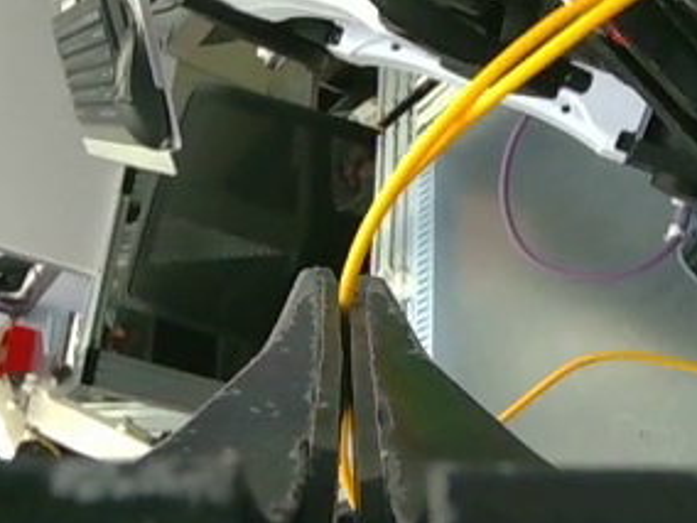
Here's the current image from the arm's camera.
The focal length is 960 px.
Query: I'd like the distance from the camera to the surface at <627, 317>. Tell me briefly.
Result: Approximately 29.0 inches.
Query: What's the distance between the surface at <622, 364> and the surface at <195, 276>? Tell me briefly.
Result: About 44.4 inches apart.
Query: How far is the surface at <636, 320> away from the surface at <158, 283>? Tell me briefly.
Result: approx 45.0 inches
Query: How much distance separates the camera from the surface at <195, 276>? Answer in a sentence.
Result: I'd estimate 68.7 inches.
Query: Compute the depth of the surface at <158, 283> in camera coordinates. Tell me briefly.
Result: About 67.9 inches.
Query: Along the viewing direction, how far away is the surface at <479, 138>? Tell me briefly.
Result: About 39.2 inches from the camera.
